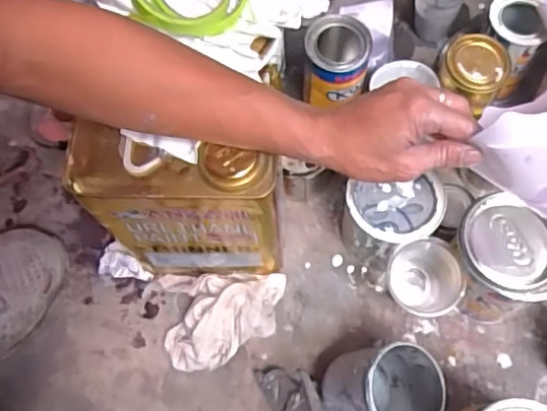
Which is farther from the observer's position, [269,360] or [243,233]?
[269,360]

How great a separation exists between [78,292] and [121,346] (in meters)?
0.086

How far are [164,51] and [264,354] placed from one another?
0.380 meters

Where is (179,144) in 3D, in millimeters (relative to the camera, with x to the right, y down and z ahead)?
(-76, -50, 482)

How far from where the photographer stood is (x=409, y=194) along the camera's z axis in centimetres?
61.6

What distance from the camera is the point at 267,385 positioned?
0.626 m

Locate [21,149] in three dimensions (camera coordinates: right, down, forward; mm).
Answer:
(-329, -74, 784)

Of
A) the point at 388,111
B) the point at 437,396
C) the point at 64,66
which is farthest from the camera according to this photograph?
the point at 437,396

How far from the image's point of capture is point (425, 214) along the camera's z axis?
601 millimetres

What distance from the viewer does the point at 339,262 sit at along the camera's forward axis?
704 millimetres

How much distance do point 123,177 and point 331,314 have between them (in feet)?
1.029

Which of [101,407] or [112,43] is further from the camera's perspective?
[101,407]

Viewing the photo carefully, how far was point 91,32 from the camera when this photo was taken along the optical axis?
0.392m

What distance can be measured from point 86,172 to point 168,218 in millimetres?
80

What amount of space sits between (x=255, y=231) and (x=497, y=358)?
12.73 inches

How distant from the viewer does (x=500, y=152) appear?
0.428 m

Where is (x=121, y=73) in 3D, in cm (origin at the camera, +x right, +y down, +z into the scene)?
(-10.3, -9.0, 40.3)

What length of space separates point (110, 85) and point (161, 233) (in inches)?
7.27

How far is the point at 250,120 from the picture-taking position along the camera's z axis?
1.419 ft

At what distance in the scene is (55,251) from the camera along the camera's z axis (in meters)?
0.687

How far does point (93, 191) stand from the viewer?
47.6cm

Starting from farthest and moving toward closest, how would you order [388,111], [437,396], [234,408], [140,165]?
[234,408] > [437,396] > [140,165] > [388,111]

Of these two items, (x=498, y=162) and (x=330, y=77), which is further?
(x=330, y=77)
